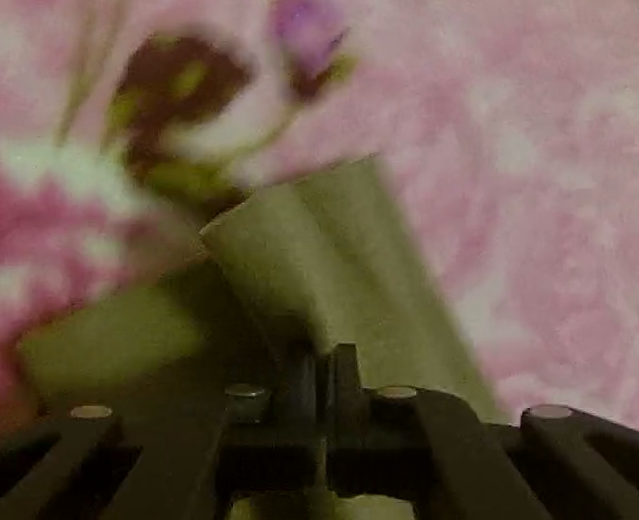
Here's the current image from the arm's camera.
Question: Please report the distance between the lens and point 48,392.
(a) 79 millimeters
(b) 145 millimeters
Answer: b

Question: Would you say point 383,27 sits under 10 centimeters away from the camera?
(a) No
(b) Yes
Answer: a

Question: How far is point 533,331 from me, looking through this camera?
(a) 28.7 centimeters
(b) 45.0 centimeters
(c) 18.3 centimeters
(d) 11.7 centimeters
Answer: a

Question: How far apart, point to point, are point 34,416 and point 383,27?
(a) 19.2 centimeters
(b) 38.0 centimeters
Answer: a

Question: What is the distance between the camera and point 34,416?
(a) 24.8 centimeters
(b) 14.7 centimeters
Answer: b

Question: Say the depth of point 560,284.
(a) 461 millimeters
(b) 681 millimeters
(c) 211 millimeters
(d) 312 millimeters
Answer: d

